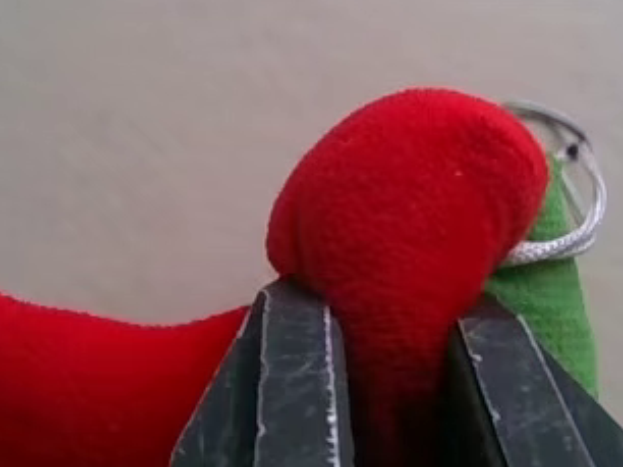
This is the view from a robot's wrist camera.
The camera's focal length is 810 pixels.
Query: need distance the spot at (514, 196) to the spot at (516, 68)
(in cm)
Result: 6 cm
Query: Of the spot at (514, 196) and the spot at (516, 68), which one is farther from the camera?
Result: the spot at (516, 68)
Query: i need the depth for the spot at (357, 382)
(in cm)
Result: 8 cm
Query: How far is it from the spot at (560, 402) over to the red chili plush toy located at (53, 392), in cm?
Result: 5 cm
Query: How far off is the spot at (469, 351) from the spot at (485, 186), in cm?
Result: 2 cm
